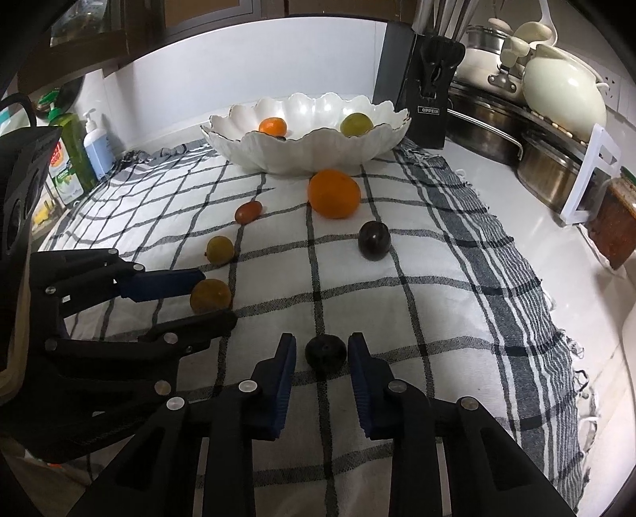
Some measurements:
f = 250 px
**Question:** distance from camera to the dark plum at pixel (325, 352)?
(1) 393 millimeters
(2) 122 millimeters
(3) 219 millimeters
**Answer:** 2

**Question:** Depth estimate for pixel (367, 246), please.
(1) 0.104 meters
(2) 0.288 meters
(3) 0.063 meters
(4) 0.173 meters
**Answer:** 4

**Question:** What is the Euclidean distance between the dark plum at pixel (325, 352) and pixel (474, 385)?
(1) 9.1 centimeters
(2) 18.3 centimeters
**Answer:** 1

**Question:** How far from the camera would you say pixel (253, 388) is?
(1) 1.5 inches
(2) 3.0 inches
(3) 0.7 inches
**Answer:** 2

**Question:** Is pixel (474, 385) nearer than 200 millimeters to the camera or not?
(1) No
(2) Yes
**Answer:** 2

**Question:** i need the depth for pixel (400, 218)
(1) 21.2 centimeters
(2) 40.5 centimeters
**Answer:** 1

